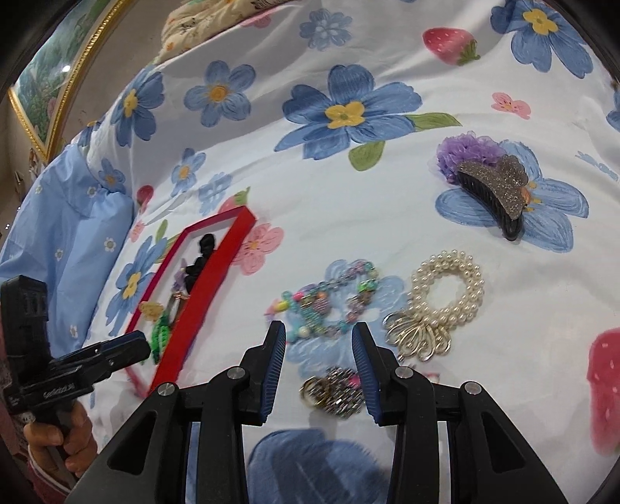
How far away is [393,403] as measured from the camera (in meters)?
0.068

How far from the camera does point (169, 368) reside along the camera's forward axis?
211mm

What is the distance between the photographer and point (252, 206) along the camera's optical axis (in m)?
0.354

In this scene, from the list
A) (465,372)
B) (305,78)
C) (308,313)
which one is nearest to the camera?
(465,372)

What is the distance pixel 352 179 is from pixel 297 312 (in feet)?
0.572

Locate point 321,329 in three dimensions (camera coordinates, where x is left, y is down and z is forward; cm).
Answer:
(-0.5, 5.1, 18.8)

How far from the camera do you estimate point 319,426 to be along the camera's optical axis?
139 mm

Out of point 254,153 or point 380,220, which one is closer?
point 380,220

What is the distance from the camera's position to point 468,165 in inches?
7.12

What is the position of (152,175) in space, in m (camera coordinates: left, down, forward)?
(0.502, -0.280, 0.577)

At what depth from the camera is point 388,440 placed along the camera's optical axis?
112 mm

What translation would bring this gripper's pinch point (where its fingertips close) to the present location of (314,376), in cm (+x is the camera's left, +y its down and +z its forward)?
(0.2, 4.6, 3.6)

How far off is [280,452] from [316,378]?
0.208ft

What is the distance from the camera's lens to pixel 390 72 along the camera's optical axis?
33.8 cm

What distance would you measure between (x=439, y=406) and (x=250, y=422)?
0.208 ft

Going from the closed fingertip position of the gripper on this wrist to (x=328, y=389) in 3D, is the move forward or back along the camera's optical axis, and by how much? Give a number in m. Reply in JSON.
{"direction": "forward", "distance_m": 0.024}

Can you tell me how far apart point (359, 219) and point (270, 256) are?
0.108m

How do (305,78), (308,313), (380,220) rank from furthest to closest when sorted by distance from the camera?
1. (305,78)
2. (380,220)
3. (308,313)

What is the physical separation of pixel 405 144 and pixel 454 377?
11.05 inches

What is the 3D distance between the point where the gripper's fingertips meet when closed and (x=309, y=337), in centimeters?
6.3

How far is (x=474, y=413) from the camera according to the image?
0.177 feet

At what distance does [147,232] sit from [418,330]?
27.72 inches

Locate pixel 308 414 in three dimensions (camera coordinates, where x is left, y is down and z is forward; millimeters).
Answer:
(5, 106, 148)

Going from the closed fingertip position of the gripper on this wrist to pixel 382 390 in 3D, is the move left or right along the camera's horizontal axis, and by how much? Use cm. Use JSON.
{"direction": "right", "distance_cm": 2.3}

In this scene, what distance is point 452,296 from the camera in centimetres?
14.9

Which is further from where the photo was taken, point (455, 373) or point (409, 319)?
point (409, 319)

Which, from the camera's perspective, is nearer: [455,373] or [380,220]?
[455,373]
